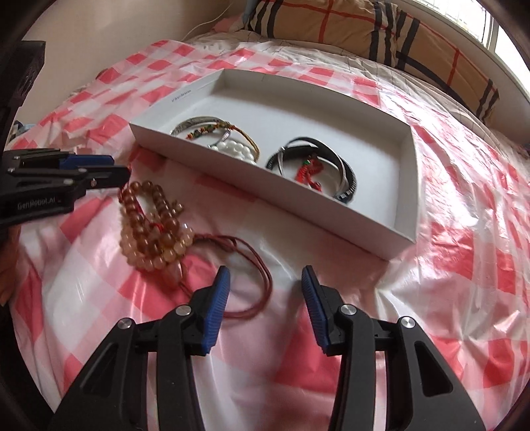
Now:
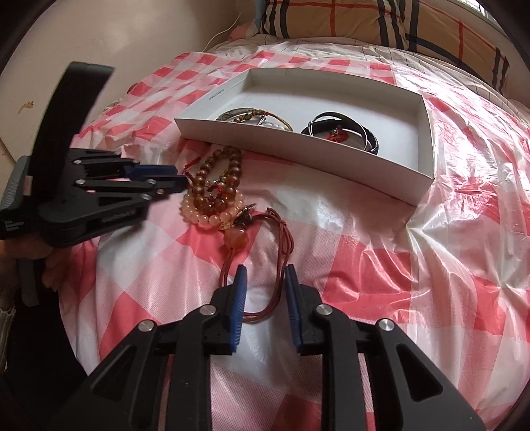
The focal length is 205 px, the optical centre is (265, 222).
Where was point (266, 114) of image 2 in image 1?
[231, 129]
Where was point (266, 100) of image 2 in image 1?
[236, 108]
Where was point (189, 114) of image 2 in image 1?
[146, 118]
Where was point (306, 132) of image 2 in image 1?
[275, 160]
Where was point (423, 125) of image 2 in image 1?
[407, 161]
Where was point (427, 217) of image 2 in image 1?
[398, 276]
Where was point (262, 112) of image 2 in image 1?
[228, 126]
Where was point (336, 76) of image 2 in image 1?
[318, 90]
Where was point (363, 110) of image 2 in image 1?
[342, 134]
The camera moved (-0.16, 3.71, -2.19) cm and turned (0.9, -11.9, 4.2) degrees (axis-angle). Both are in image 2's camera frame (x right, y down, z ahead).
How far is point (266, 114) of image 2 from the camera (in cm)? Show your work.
In image 1: (231, 129)
Lens distortion: too large to triangulate
Estimated depth ~ 22.9 cm
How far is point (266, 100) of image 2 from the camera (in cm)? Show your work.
In image 1: (236, 108)
Lens distortion: too large to triangulate
Estimated depth ~ 26.7 cm
